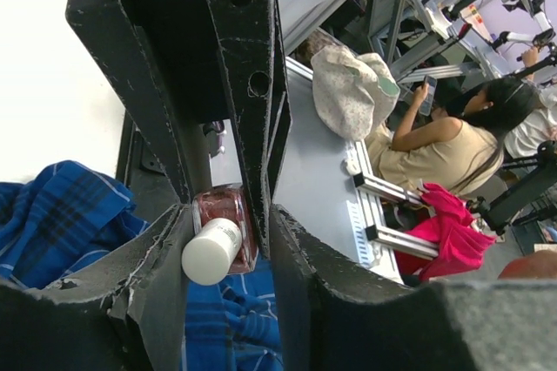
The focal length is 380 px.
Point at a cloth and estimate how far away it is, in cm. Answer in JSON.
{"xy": [445, 229], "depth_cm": 86.1}
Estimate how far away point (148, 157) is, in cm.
53.0
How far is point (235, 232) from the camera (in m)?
0.141
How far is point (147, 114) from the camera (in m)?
0.152
